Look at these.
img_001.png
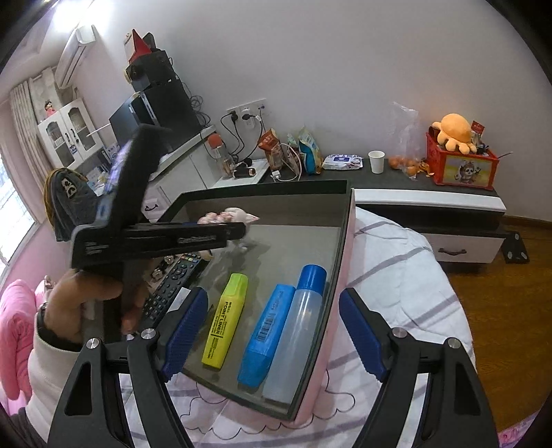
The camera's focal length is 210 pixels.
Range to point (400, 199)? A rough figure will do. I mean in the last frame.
0.68 meters
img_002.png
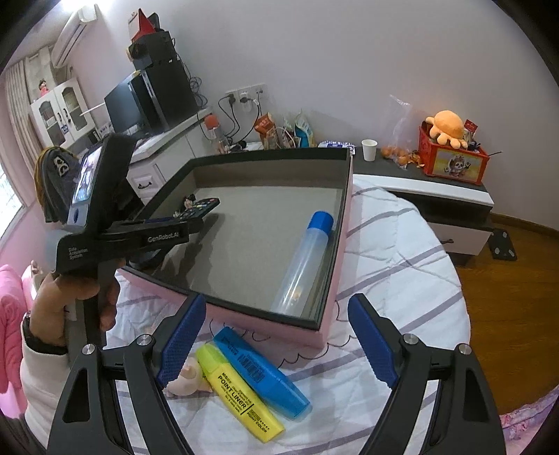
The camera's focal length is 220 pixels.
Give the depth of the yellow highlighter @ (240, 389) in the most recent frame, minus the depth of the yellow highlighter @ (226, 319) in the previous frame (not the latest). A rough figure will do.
-0.05 meters
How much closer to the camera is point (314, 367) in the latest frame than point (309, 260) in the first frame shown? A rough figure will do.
0.08 meters
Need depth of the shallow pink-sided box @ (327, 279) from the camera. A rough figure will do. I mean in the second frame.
0.14 meters
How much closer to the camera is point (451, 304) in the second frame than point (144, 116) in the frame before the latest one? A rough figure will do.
0.64 meters
